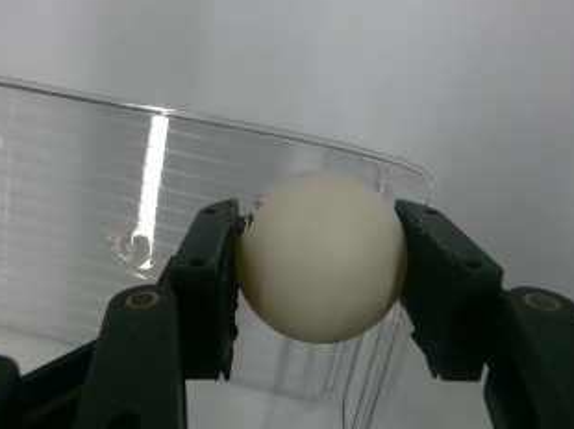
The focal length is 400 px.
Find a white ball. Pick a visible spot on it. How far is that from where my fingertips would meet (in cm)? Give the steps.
Where the fingertips would meet: pixel (315, 233), depth ~ 11.4 cm
White ball: pixel (321, 248), depth ~ 7.5 cm
Ahead = object depth - fingertip depth = 7.5 - 11.4 = -3.9 cm
Right of the fingertips ~ -0.2 cm
Down from the fingertips ~ 0.0 cm
Distance = sqrt(ahead**2 + right**2 + down**2) = sqrt((-3.9)**2 + (-0.2)**2 + 0.0**2) = 3.9 cm
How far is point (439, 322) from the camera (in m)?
0.069
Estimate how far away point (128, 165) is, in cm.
22.1
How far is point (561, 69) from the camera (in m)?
0.192
